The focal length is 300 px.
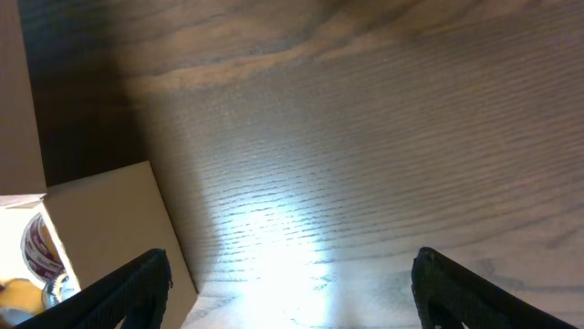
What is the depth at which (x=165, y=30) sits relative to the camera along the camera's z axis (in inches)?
8.74

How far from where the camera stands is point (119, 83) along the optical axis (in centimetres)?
23.5

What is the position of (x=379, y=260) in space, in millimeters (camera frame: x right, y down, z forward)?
(75, 82, 247)

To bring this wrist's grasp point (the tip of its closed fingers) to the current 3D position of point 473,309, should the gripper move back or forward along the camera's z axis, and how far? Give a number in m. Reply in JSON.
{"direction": "back", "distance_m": 0.030}

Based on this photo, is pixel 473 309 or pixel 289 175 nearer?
pixel 473 309

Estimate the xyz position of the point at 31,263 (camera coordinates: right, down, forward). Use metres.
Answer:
(-0.200, 0.078, 0.228)

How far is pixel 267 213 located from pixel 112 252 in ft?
0.37

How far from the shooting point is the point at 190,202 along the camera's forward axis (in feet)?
0.83

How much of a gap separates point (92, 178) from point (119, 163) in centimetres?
5.9

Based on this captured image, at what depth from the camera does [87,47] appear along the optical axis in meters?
0.23

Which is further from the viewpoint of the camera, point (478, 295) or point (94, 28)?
point (94, 28)

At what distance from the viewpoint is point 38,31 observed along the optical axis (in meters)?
0.23

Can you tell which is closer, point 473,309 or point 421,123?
point 473,309

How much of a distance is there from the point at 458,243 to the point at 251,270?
0.571 feet

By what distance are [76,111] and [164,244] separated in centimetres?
13.3

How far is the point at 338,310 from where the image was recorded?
10.31 inches

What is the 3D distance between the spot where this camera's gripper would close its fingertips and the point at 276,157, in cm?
14.6

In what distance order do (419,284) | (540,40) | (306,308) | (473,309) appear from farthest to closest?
(306,308), (540,40), (419,284), (473,309)

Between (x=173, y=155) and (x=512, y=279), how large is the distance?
0.968ft

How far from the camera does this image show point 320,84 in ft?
0.72

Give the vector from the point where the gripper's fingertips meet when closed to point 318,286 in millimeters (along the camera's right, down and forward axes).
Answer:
(26, 73, 164)

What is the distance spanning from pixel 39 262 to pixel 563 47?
1.354 ft

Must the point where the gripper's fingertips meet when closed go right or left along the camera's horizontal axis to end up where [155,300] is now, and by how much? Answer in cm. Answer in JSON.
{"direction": "left", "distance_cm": 3.8}

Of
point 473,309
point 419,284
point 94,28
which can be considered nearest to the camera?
point 473,309

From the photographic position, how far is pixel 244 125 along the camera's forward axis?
232 millimetres

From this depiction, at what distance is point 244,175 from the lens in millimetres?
242

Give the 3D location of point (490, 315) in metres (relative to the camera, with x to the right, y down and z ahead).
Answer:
(0.041, 0.031, 0.060)
